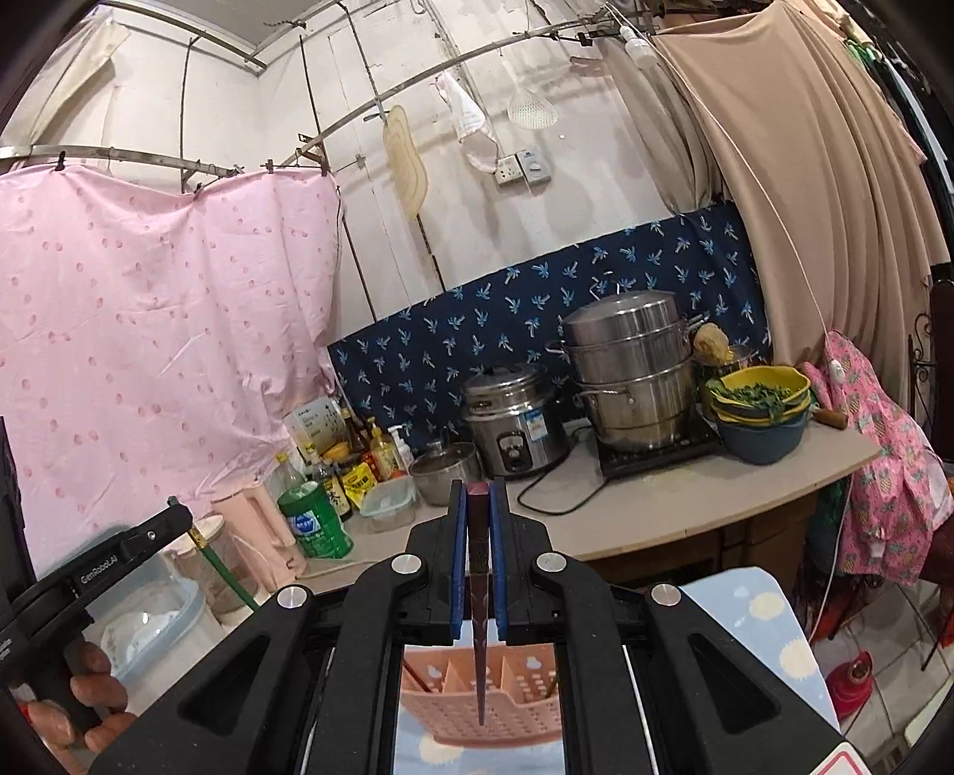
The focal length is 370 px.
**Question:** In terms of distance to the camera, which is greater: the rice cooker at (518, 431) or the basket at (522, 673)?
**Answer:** The rice cooker.

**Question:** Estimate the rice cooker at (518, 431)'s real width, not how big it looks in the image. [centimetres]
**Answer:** ~21.6 cm.

